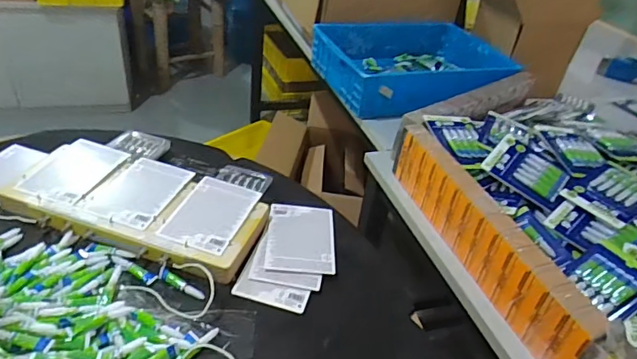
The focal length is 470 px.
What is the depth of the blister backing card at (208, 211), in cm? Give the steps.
Edge pixels: (155, 234), (262, 194)
True span ≈ 19.4 cm
Apparent span = √((262 − 155)² + (234 − 194)²) = 114 px
Depth = focal length × true span / apparent span = 470 × 19.4 / 114 = 80.0 cm
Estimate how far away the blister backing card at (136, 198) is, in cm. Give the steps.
Edge pixels: (78, 205), (194, 173)
True span ≈ 21.2 cm
Apparent span = √((194 − 78)² + (205 − 173)²) = 120 px
Depth = focal length × true span / apparent span = 470 × 21.2 / 120 = 83.0 cm
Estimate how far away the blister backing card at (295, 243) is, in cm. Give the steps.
Edge pixels: (266, 239), (334, 239)
True span ≈ 12.0 cm
Apparent span = 334 − 266 = 68 px
Depth = focal length × true span / apparent span = 470 × 12.0 / 68 = 82.9 cm
